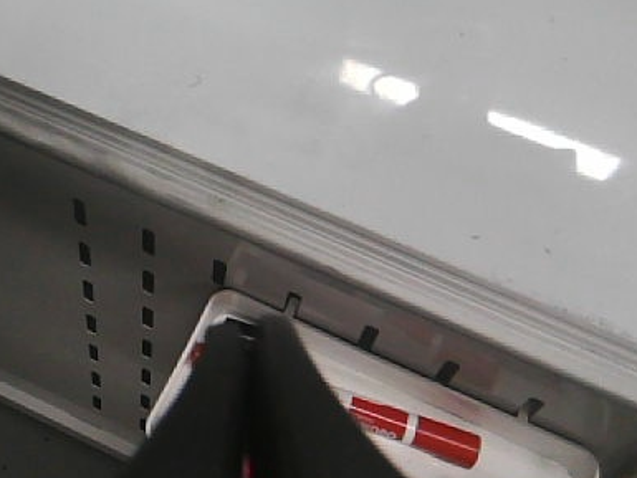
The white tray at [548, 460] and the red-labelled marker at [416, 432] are 7 cm apart.
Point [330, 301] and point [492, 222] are 13 cm apart.
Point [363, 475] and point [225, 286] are 34 cm apart.
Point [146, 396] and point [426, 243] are 37 cm apart.
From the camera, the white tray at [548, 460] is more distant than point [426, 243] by 15 cm.
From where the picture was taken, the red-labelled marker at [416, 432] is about 41 cm away.
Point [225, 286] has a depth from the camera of 42 cm.
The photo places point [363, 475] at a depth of 8 cm.
